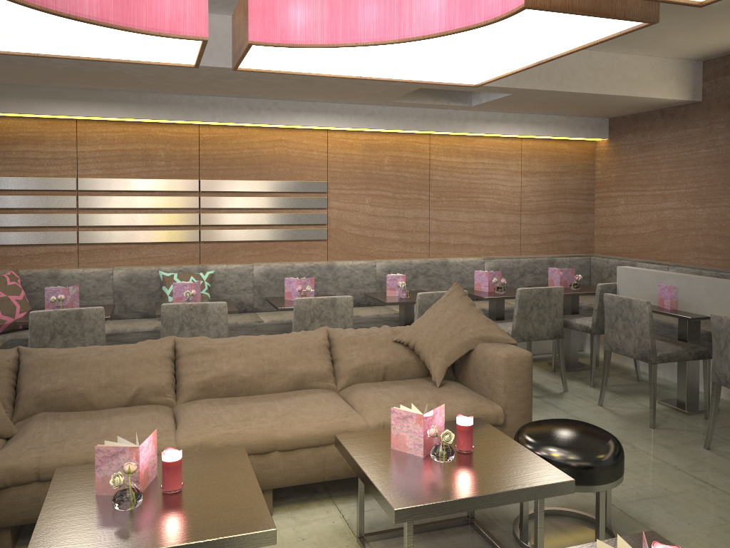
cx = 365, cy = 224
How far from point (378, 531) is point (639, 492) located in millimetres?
1273

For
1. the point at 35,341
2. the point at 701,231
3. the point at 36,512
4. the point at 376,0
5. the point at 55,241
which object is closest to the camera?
the point at 376,0

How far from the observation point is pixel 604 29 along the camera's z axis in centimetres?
204

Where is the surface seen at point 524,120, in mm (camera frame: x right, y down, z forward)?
(1476, -957, 5839)

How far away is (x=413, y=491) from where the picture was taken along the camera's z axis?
204 cm

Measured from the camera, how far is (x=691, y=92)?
5067mm

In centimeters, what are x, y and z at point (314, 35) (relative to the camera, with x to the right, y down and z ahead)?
(-18, -67, 223)

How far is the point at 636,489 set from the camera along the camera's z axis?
2.97 metres

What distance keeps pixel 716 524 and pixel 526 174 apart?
3.85 metres

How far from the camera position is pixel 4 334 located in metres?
4.24

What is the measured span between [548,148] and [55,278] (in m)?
4.48

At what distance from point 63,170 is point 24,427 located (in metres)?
2.61

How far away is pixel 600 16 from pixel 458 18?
432 mm

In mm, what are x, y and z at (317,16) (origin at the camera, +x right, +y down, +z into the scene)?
(-167, -735, 2226)

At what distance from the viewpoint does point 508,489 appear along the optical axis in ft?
6.75

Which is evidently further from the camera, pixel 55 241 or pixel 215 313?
pixel 55 241

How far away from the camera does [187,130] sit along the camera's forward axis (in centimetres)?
506

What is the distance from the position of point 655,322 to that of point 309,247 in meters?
2.82

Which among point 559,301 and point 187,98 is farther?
point 187,98

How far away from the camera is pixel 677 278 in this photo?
411 centimetres

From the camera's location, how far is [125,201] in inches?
193

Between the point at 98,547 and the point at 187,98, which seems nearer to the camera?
the point at 98,547

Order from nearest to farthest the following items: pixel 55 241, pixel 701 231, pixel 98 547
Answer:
pixel 98 547 < pixel 55 241 < pixel 701 231
